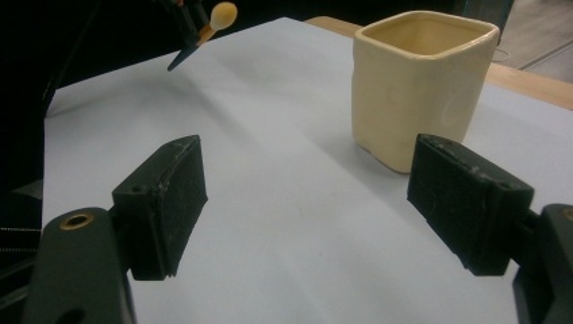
### Give me the depth of pixel <235, 131>. Report lengths in cm. Return JSON.
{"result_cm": 35.1}

### Estimate how far pixel <484, 282> lies from the cup at <418, 84> in the physical scene. Report lengths in cm. Return JSON.
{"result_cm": 13.5}

### What is the Euclidean distance between pixel <246, 122> and pixel <500, 215> (cm)? Return JSON.
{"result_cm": 31.3}

### Let me check the distance from pixel <241, 289> to pixel <308, 130>. Report lengths in cm. Return JSON.
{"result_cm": 18.7}

### Next, the distance between pixel <235, 131> and pixel <225, 112>. Report lengths in cm. Return JSON.
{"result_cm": 5.0}

### Out of the cup at <418, 84> and pixel <225, 112>, which is closer in? Return JSON.
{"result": "cup at <418, 84>"}

### Can you tell how far pixel <241, 289> is from the camera (cm)? Return JSON.
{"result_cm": 20.4}

